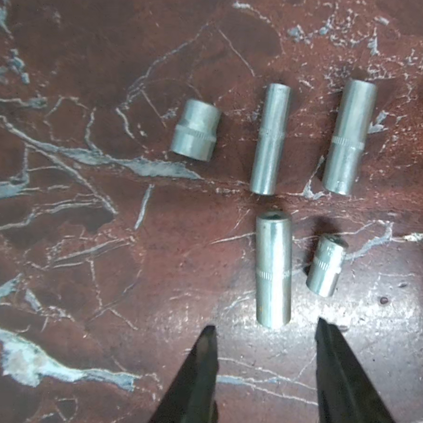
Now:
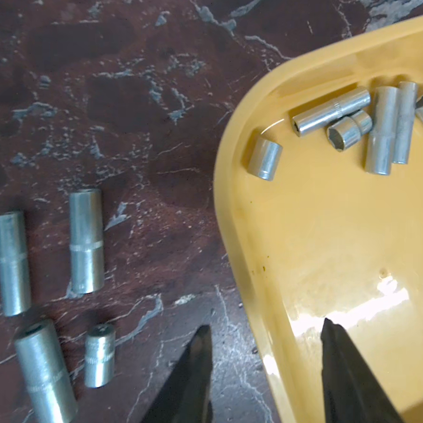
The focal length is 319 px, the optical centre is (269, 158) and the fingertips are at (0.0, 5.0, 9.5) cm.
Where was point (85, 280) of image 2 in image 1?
[341, 178]
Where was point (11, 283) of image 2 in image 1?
[267, 158]
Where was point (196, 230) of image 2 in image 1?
out of view
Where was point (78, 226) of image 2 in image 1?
[351, 118]
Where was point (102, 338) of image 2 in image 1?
[338, 246]
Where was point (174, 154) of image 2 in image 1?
out of view
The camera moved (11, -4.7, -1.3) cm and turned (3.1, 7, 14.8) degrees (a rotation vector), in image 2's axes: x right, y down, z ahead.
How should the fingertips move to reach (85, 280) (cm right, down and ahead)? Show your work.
In image 1: (341, 178)
Lens distortion: small
Corrected for the turn = (341, 178) rotated by (-3.1, -7, -14.8) degrees = (306, 181)
Shift in x = 306 − 85 = 221 px
Pixels from centre = 306 − 269 = 37 px
Depth = (focal length × move right − pixels from centre × move ahead) ÷ shift = (319 × 11 − 37 × (-1.3)) ÷ 221 = (3509 − (-48.1)) ÷ 221 = 3557.1 ÷ 221 = 16.1 cm
Right of the camera ≈ -9.3 cm
Down from the camera ≈ 5.8 cm
From the fingertips = (right, down, depth) − fingertips = (-9.3, 5.8, 16.1) − (0.0, 5.0, 9.5) = (-9.3, 0.8, 6.6) cm
Is that point where the fingertips would close? no
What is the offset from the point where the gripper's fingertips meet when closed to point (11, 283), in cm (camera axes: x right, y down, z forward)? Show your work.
In image 1: (267, 158)
Lens distortion: small
Corrected for the turn = (267, 158) rotated by (-3.1, -7, -14.8) degrees = (230, 181)
Shift in x = 230 − 11 = 219 px
Pixels from centre = 230 − 269 = -39 px
Depth = (focal length × move right − pixels from centre × move ahead) ÷ shift = (319 × 11 − (-39) × (-1.3)) ÷ 219 = (3509 − 50.7) ÷ 219 = 3458.3 ÷ 219 = 15.8 cm
Right of the camera ≈ -12.8 cm
Down from the camera ≈ 5.8 cm
From the fingertips = (right, down, depth) − fingertips = (-12.8, 5.8, 15.8) − (0.0, 5.0, 9.5) = (-12.8, 0.8, 6.3) cm
Is that point where the fingertips would close? no
